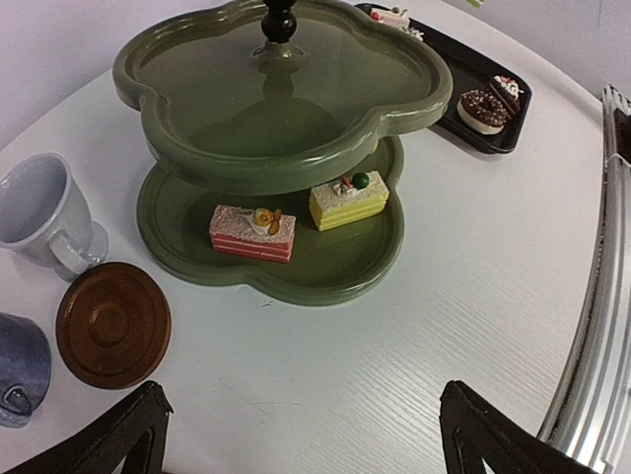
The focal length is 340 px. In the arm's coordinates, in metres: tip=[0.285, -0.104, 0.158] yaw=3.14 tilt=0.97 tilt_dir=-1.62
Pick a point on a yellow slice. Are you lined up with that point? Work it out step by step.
Yellow slice: at (348, 198)
Where the gripper would land if it went straight down: (294, 407)
Offset right in the picture ≈ 0.043 m
Offset up in the picture ≈ 0.163 m
Picture right, in the arm's axes = (cos(yaw), sin(yaw)) = (cos(3.14), sin(3.14)) = (-1.000, 0.002)
Picture up, in the arm's axes = (-sin(yaw), cos(yaw)) = (-0.002, -1.000)
Move = offset right × picture right + offset up × picture up = 0.043 × (-1.000, 0.002) + 0.163 × (-0.002, -1.000) = (-0.043, -0.163) m
Goal = tip + move = (0.285, -0.104) + (-0.043, -0.163) = (0.242, -0.267) m
Length of the move = √((-0.043)² + (-0.163)²) = 0.169 m
Lined up (within 0.02 m)? 0.169 ≥ 0.02, so no
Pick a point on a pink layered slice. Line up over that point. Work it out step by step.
Pink layered slice: at (251, 232)
Where the gripper would land if it went straight down: (294, 407)
Offset right in the picture ≈ -0.035 m
Offset up in the picture ≈ 0.127 m
Picture right, in the arm's axes = (cos(yaw), sin(yaw)) = (cos(3.14), sin(3.14)) = (-1.000, 0.002)
Picture up, in the arm's axes = (-sin(yaw), cos(yaw)) = (-0.002, -1.000)
Move = offset right × picture right + offset up × picture up = -0.035 × (-1.000, 0.002) + 0.127 × (-0.002, -1.000) = (0.035, -0.127) m
Goal = tip + move = (0.285, -0.104) + (0.035, -0.127) = (0.320, -0.231) m
Length of the move = √(0.035² + (-0.127)²) = 0.132 m
Lined up before moving (within 0.02 m)? 0.132 ≥ 0.02, so no
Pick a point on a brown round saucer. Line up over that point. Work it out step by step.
Brown round saucer: at (114, 323)
Where the gripper would land if it went straight down: (294, 407)
Offset right in the picture ≈ -0.151 m
Offset up in the picture ≈ 0.055 m
Picture right, in the arm's axes = (cos(yaw), sin(yaw)) = (cos(3.14), sin(3.14)) = (-1.000, 0.002)
Picture up, in the arm's axes = (-sin(yaw), cos(yaw)) = (-0.002, -1.000)
Move = offset right × picture right + offset up × picture up = -0.151 × (-1.000, 0.002) + 0.055 × (-0.002, -1.000) = (0.151, -0.055) m
Goal = tip + move = (0.285, -0.104) + (0.151, -0.055) = (0.436, -0.159) m
Length of the move = √(0.151² + (-0.055)²) = 0.161 m
Lined up before moving (within 0.02 m)? 0.161 ≥ 0.02, so no
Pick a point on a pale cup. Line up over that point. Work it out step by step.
Pale cup: at (39, 207)
Where the gripper would land if it went straight down: (294, 407)
Offset right in the picture ≈ -0.226 m
Offset up in the picture ≈ 0.133 m
Picture right, in the arm's axes = (cos(yaw), sin(yaw)) = (cos(3.14), sin(3.14)) = (-1.000, 0.002)
Picture up, in the arm's axes = (-sin(yaw), cos(yaw)) = (-0.002, -1.000)
Move = offset right × picture right + offset up × picture up = -0.226 × (-1.000, 0.002) + 0.133 × (-0.002, -1.000) = (0.226, -0.133) m
Goal = tip + move = (0.285, -0.104) + (0.226, -0.133) = (0.511, -0.237) m
Length of the move = √(0.226² + (-0.133)²) = 0.262 m
Lined up before moving (within 0.02 m)? 0.262 ≥ 0.02, so no
